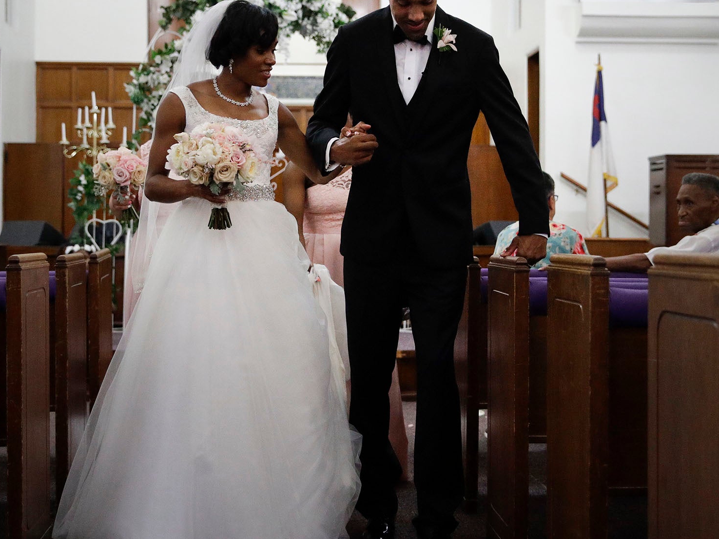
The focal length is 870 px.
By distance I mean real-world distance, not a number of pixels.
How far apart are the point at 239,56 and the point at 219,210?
21.3 inches

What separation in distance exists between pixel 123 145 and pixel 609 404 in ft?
10.5

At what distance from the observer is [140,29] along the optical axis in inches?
457

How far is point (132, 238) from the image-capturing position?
612 cm

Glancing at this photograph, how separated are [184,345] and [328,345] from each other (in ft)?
1.66

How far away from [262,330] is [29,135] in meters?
9.77

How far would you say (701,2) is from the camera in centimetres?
943

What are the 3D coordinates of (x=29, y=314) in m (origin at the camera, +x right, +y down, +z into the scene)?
(-1.02, 0.14, 2.63)

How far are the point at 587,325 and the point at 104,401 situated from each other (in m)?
1.60

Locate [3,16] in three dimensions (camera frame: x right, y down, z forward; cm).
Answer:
(-426, -303, 1013)

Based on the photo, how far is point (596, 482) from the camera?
2008 mm

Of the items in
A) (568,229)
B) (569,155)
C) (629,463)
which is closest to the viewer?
(629,463)

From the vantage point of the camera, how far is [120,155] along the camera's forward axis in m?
4.21

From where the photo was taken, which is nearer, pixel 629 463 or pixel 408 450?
pixel 629 463

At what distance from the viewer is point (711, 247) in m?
3.67

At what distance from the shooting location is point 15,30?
10.6 meters

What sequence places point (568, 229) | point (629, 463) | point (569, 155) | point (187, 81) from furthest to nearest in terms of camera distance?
point (569, 155) > point (568, 229) > point (187, 81) > point (629, 463)

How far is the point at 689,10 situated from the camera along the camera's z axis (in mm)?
9391

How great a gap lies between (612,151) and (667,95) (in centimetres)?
95

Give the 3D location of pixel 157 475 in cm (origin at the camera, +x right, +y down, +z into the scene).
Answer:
(-61, 62, 262)

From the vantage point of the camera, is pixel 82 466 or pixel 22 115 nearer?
pixel 82 466

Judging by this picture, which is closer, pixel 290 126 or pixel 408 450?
pixel 290 126

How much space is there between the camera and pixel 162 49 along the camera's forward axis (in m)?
6.21
